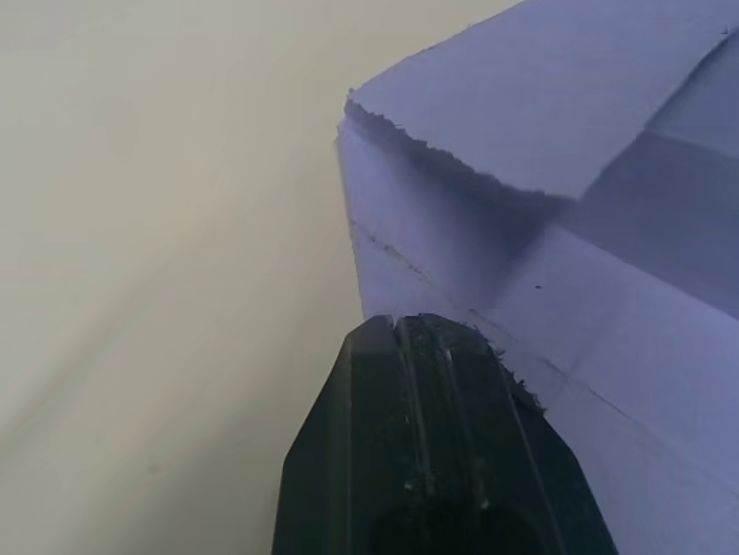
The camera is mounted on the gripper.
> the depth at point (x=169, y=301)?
~0.105 m
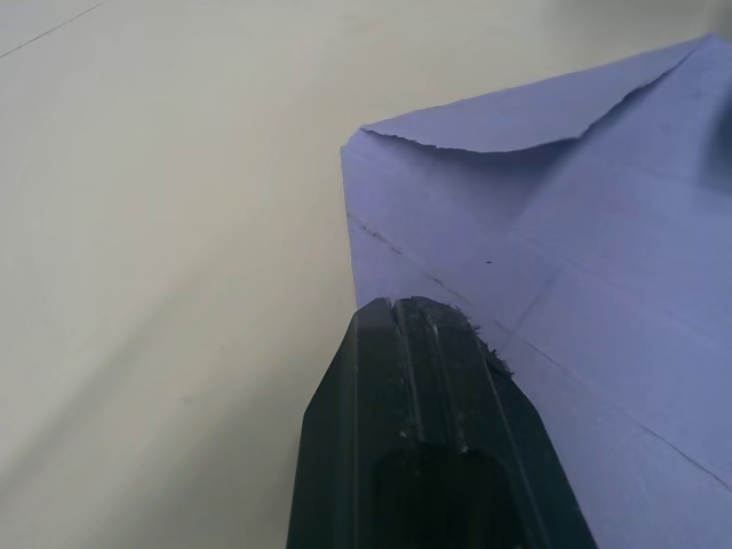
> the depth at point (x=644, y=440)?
~0.079 m
